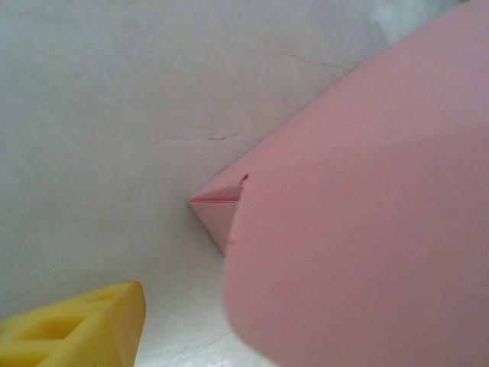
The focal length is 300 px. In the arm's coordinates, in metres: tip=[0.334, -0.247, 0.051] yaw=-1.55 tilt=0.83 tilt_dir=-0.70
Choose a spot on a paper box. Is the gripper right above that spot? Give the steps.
Paper box: pixel (359, 222)
Where the gripper would land: (197, 283)
Error right in the picture ≈ 0.001 m
Error up in the picture ≈ 0.023 m
Picture right, in the arm's axes = (cos(yaw), sin(yaw)) = (cos(-1.55), sin(-1.55)) = (0.021, -1.000)
Picture up, in the arm's axes = (-sin(yaw), cos(yaw)) = (1.000, 0.021)
Move = error right · picture right + error up · picture up = 0.001 · (0.021, -1.000) + 0.023 · (1.000, 0.021) = (0.023, -0.001) m
Goal = tip + move = (0.334, -0.247) + (0.023, -0.001) = (0.357, -0.248) m
Length of the move = √(0.023² + (-0.001)²) = 0.023 m
Lined up (within 0.02 m)? 0.023 ≥ 0.02, so no
